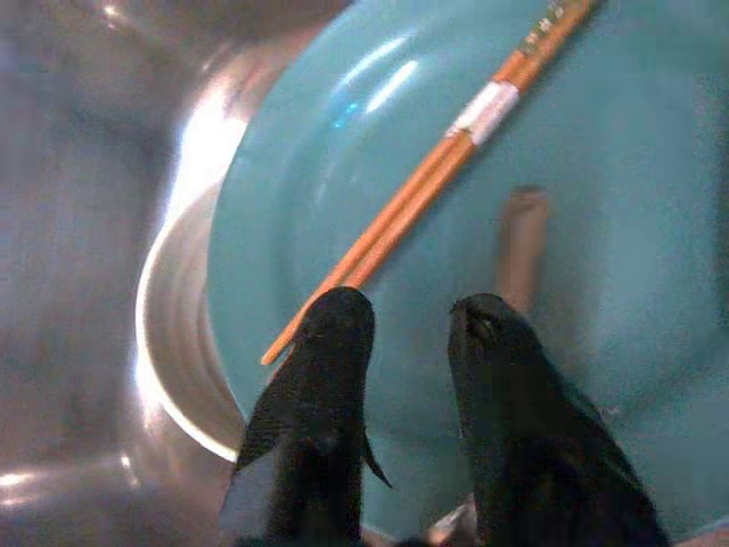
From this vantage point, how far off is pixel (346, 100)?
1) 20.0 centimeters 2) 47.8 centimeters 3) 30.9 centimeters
1)
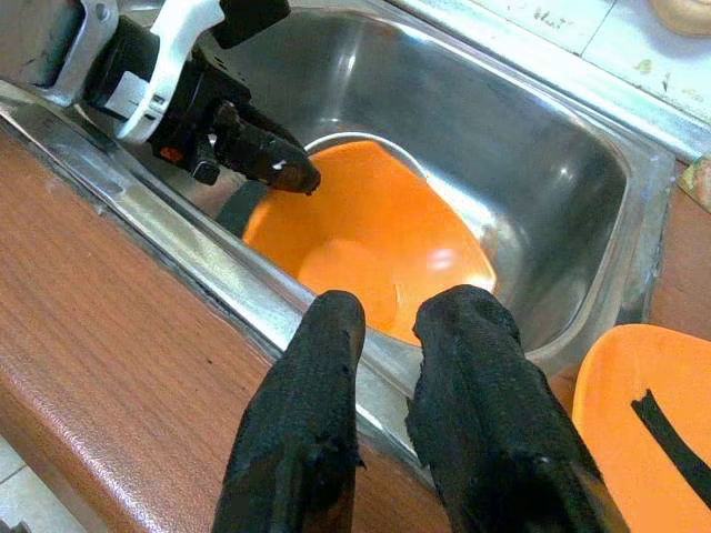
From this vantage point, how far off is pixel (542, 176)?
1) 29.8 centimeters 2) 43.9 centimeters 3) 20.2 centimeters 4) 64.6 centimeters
2)
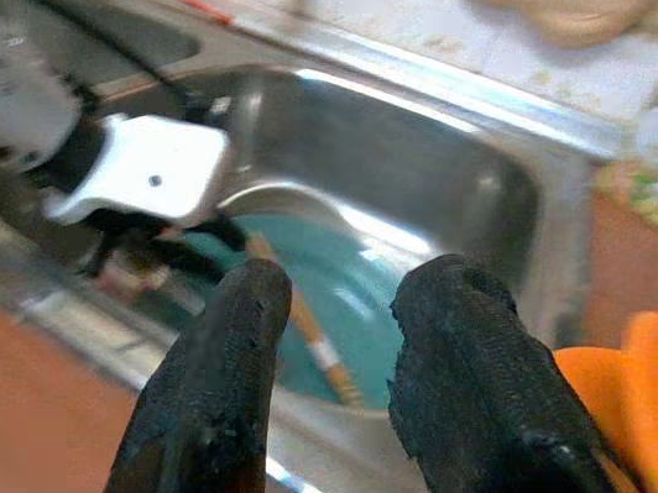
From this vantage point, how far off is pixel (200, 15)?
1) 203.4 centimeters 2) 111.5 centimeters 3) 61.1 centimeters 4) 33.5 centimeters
3)
